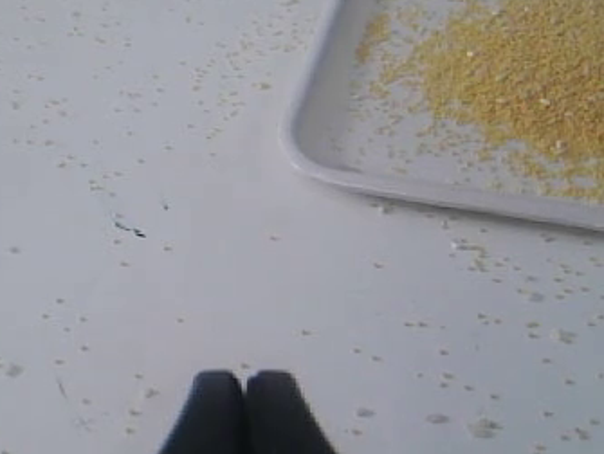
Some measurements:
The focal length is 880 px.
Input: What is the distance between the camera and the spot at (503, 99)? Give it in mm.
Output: 367 mm.
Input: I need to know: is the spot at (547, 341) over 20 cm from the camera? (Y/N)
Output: Y.
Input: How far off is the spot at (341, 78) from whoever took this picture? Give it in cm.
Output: 38.3 cm.
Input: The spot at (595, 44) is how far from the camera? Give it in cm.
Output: 38.9 cm.
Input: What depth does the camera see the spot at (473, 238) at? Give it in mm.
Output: 320 mm.
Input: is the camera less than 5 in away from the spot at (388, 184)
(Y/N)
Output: N.
